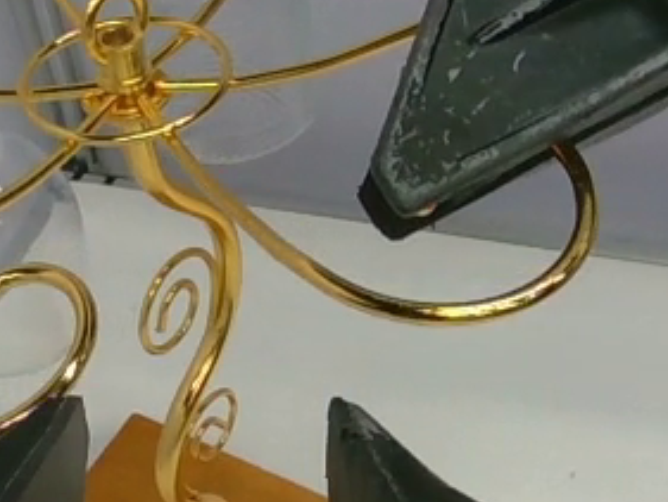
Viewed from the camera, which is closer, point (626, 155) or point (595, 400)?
point (595, 400)

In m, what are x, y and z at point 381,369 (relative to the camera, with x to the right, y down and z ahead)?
(0.028, 0.074, 0.582)

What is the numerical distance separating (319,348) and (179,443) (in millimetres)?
240

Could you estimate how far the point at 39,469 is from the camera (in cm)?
10.8

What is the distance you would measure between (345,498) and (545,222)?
0.57 m

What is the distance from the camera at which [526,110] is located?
18.6 cm

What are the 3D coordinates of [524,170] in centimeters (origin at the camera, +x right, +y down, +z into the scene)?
(3.7, -1.6, 19.4)

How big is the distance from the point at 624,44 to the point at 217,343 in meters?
0.20

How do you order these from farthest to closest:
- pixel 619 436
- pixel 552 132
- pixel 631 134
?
pixel 631 134
pixel 619 436
pixel 552 132

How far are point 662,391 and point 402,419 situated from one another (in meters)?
0.15

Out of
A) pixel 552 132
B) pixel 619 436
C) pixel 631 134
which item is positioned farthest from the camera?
pixel 631 134

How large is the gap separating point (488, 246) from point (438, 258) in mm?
35

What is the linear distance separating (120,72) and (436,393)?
366mm

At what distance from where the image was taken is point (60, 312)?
621 mm

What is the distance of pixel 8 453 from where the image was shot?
0.364ft

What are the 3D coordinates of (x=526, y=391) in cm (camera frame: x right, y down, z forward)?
(11.2, 8.4, 56.9)

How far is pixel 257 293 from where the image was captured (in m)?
0.63

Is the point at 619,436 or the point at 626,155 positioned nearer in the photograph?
the point at 619,436

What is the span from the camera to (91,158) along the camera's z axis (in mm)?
774

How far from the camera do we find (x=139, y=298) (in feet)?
2.07

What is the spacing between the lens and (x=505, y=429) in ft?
1.80

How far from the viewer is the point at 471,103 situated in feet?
0.61

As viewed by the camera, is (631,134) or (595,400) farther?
(631,134)
